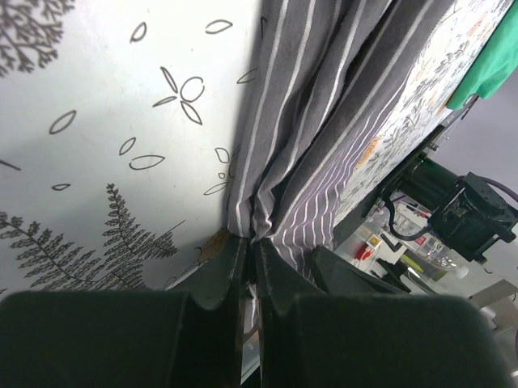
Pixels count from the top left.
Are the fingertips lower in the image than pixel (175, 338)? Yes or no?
No.
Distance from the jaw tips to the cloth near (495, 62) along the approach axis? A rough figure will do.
I'd say 26 cm.
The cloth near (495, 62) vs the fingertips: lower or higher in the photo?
In the photo, the cloth near (495, 62) appears higher than the fingertips.
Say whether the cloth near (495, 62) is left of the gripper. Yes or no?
no
